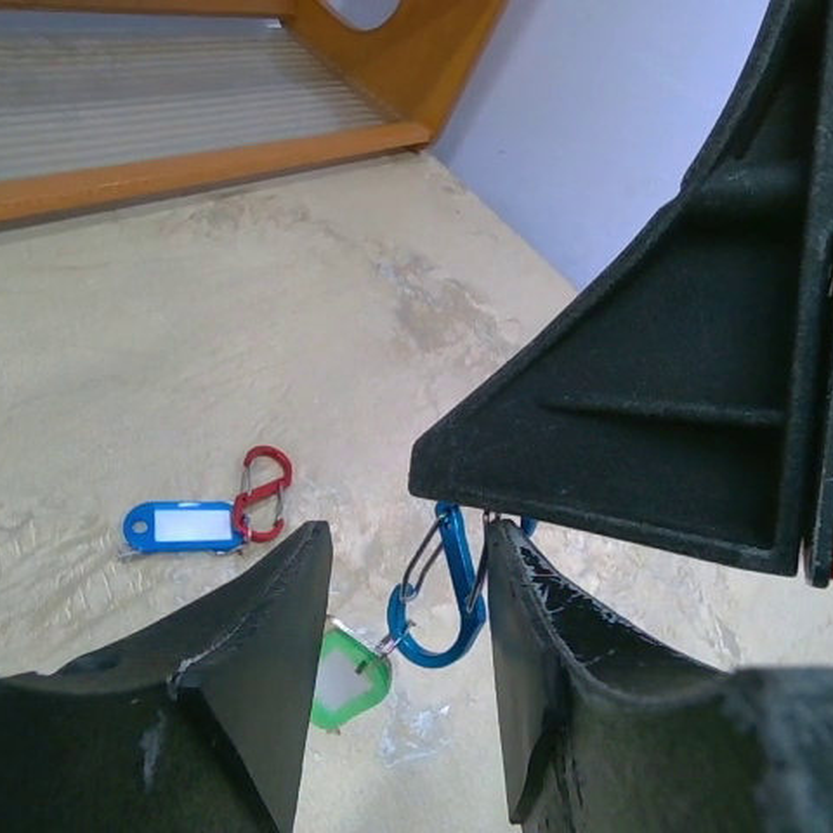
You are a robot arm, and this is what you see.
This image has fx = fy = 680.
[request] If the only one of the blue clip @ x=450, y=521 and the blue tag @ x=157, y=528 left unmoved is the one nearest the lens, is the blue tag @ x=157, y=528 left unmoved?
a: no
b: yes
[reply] a: no
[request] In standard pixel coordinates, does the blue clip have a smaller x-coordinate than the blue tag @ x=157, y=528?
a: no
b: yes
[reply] a: no
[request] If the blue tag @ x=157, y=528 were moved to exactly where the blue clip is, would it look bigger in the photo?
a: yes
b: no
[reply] a: yes
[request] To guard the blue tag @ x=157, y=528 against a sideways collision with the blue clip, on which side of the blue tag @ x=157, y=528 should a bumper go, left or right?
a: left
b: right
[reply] b: right
